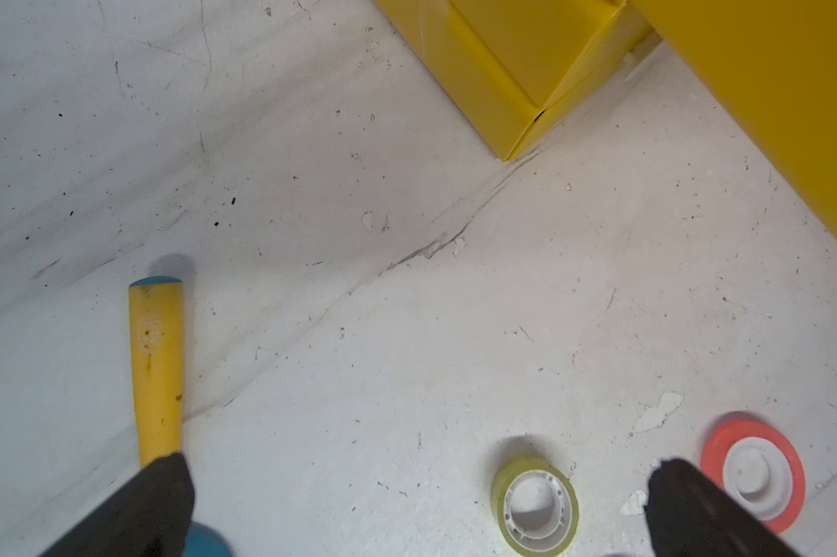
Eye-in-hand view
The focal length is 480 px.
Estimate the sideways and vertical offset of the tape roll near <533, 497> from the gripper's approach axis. Move 5.8 centimetres right and 15.7 centimetres down.
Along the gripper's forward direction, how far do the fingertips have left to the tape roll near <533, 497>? The tape roll near <533, 497>: 10.4 centimetres.
